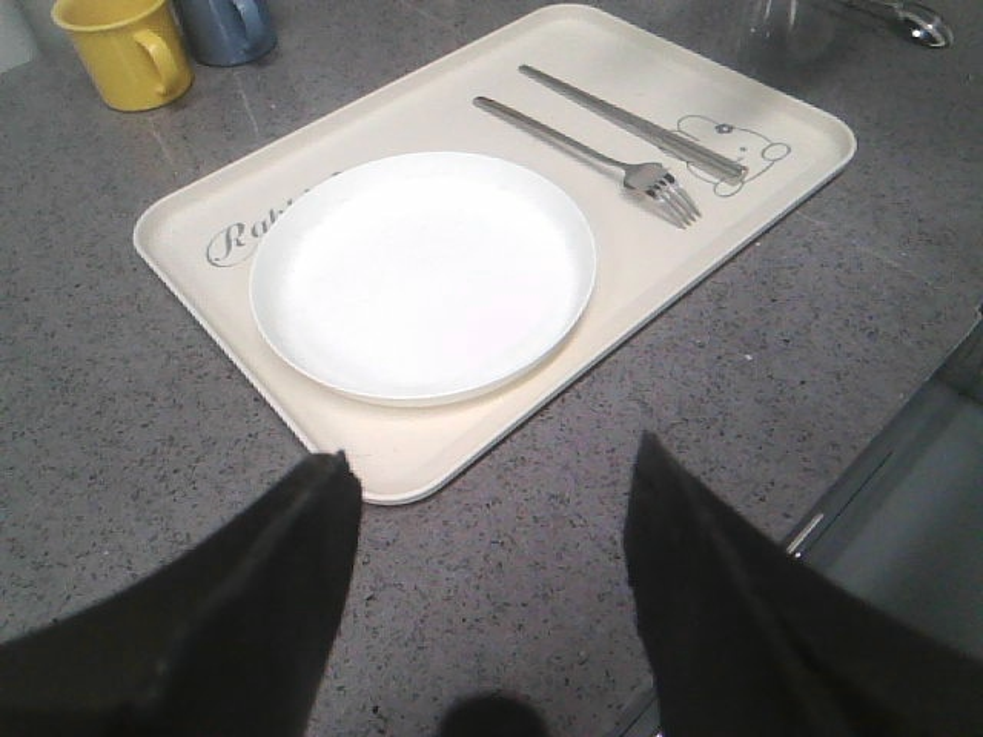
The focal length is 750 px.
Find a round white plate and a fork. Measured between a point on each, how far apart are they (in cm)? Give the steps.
Round white plate: at (421, 277), depth: about 41.4 cm
Fork: at (650, 177), depth: about 44.5 cm
Gap across the image: about 14.6 cm
Depth gap = 44.5 - 41.4 = 3.1 cm
Total distance = sqrt(gap across the image^2 + depth gap^2) = sqrt(14.6^2 + 3.1^2) = 14.9 cm
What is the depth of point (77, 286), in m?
0.435
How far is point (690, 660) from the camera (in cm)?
9.3
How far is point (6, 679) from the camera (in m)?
0.062
